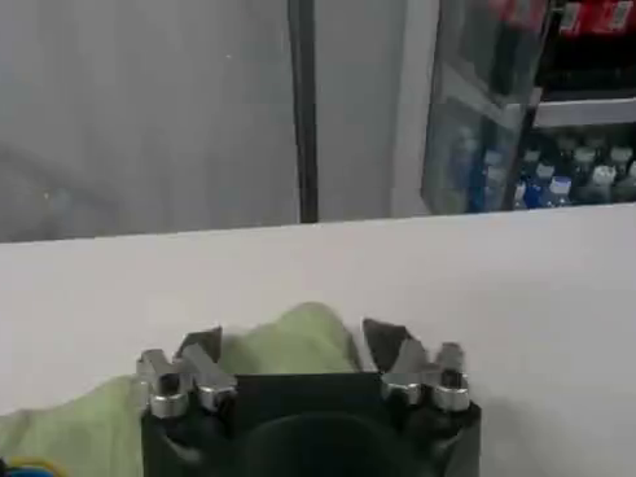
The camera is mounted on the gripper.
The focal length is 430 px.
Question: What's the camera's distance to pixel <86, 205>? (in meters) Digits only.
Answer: 1.42

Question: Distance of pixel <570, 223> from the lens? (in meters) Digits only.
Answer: 0.31

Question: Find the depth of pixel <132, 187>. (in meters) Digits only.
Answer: 1.40

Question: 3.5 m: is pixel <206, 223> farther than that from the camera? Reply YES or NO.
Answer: NO

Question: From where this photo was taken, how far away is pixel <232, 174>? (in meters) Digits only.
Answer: 1.41

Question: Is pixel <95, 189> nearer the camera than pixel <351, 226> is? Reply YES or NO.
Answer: NO

